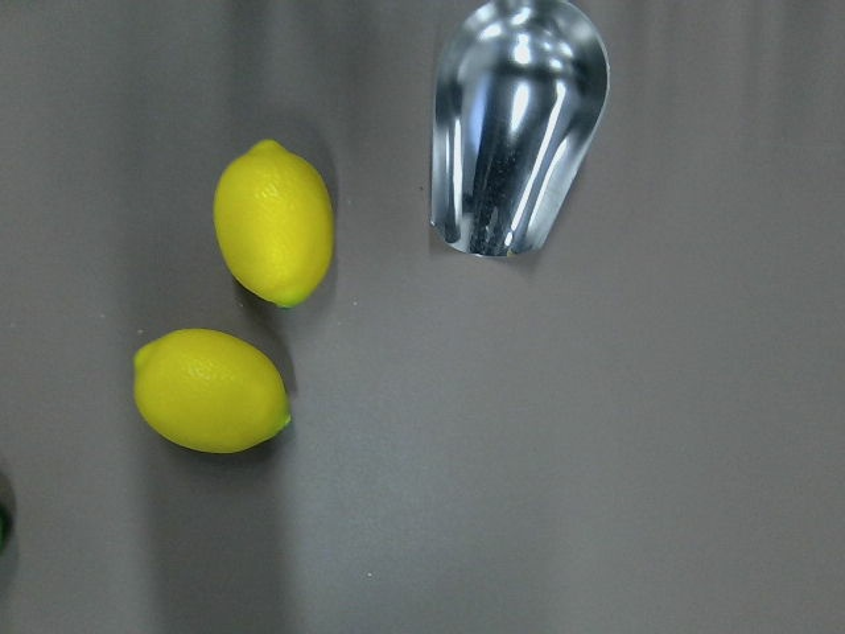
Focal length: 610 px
Query: Suppose the smooth yellow lemon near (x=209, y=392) gets nudged to the right in the picture; would it end up more centred?
Result: Yes.
Query: If the left half of the photo were blacked out, could you still see the smooth yellow lemon?
Result: No.
